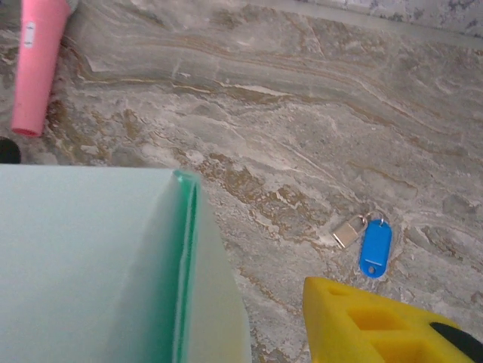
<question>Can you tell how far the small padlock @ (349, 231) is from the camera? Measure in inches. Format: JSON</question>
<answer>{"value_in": 9.9}</answer>
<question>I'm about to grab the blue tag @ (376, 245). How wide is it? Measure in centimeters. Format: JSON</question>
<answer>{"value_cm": 2.3}</answer>
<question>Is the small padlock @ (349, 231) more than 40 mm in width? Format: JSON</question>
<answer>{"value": false}</answer>
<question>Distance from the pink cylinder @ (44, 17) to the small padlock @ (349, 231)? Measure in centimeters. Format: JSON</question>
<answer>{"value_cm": 32.9}</answer>
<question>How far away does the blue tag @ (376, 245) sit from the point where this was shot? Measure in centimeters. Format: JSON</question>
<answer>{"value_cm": 24.7}</answer>
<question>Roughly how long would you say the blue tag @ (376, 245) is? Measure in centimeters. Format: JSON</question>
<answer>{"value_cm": 4.9}</answer>
